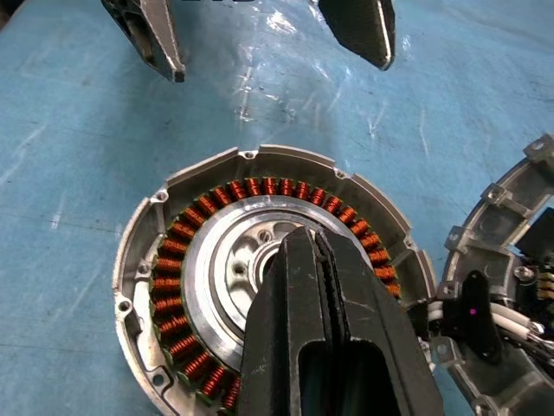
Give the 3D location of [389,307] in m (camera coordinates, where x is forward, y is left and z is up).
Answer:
(0.067, -0.022, -0.019)

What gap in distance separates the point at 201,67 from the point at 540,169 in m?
0.170

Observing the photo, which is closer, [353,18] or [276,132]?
[353,18]

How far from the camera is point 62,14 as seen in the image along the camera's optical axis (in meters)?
0.196

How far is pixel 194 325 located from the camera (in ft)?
0.307

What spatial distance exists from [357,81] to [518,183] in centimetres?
15.1

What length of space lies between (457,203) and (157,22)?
0.552 ft

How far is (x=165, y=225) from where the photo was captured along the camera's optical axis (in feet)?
0.357

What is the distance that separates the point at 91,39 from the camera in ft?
0.619

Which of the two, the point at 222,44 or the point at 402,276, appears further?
the point at 222,44

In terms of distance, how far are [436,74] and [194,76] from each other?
188 mm

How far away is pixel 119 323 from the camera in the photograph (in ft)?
0.282

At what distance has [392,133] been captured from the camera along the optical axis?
20.7 cm

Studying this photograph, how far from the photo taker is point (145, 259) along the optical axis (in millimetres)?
104

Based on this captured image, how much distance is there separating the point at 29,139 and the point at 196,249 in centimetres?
10.1

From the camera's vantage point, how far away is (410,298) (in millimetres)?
113

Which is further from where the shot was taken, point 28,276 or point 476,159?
point 476,159

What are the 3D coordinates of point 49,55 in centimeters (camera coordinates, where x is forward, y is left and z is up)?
(17.5, 11.8, 8.1)

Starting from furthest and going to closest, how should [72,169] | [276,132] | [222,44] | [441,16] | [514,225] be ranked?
[441,16] > [222,44] > [276,132] > [72,169] > [514,225]

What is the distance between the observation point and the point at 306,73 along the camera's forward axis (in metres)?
0.217

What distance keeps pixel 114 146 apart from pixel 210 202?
0.068 m

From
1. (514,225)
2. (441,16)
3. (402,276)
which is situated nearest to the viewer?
(514,225)

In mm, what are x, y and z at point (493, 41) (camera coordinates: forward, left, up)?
(322, -209, 162)
